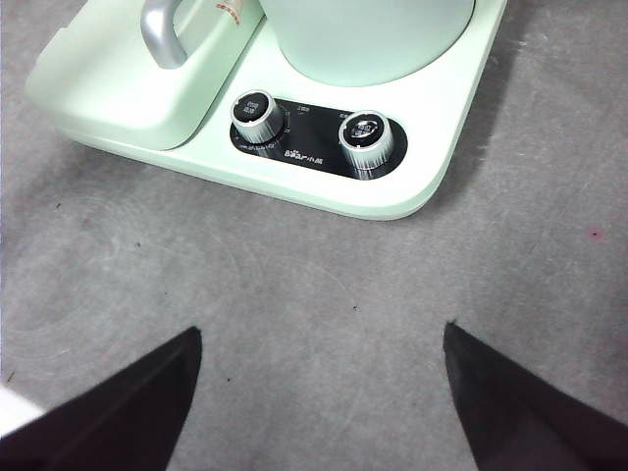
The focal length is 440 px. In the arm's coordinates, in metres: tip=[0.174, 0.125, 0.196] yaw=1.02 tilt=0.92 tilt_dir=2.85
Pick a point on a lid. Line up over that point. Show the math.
Lid: at (99, 82)
Spot straight below the gripper: (413, 418)
Error right in the picture: about -0.207 m
Error up in the picture: about 0.236 m
Picture right, in the arm's axes = (cos(yaw), sin(yaw)) = (cos(1.02), sin(1.02)) = (0.523, 0.852)
Picture up, in the arm's axes = (-sin(yaw), cos(yaw)) = (-0.852, 0.523)
Move = error right * picture right + error up * picture up = -0.207 * (0.523, 0.852) + 0.236 * (-0.852, 0.523) = (-0.309, -0.053) m
Target = tip + move = (0.174, 0.125) + (-0.309, -0.053) = (-0.135, 0.072) m
Length of the move = sqrt((-0.309)^2 + (-0.053)^2) = 0.314 m
Lined up before moving (within 0.02 m)? 0.314 >= 0.02, so no
